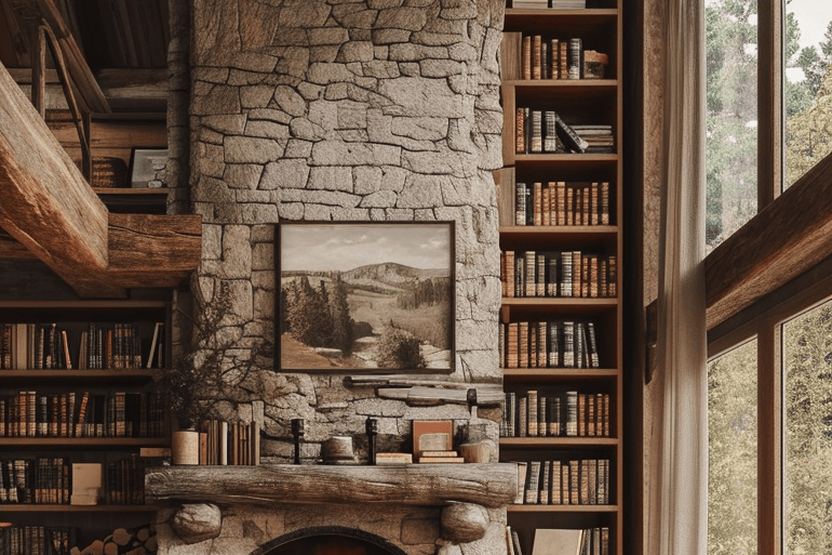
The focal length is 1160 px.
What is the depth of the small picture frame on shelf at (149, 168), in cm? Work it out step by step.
Edges: (149, 148), (149, 188)
Actual size ≈ 24.2 cm
Size in the image = 188 - 148 = 40 px
Distance from the camera = focal length · actual size / size in the image = 1160 · 24.2 / 40 = 701.8 cm
